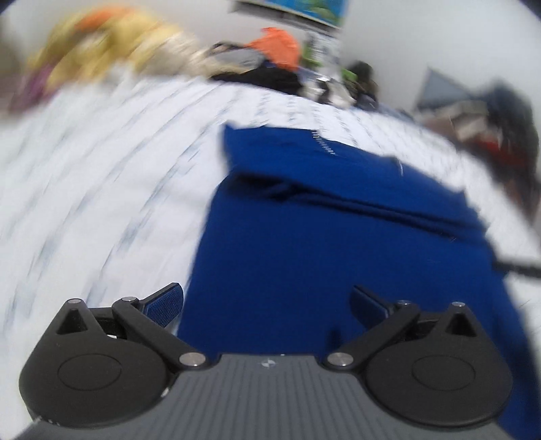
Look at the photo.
Query: Is the orange bag at pixel x=277, y=44 located more distant from the camera compared to the dark blue knit sweater at pixel x=338, y=243? Write 1 for yes and 0 for no.
Result: 1
Query: What is the true 3D distance from the spot at pixel x=439, y=228 to the neckline at pixel x=323, y=144 in centimetres?
Result: 21.9 centimetres
Query: Along the viewing direction, how far away is the neckline at pixel x=323, y=144 in centimetres?
Result: 38.0 centimetres
Query: Depth of the spot at pixel x=191, y=45 from the viewer in centimetres?
Result: 60.2 centimetres
Query: the depth at the spot at pixel x=319, y=114 in centimetres?
Result: 54.8 centimetres
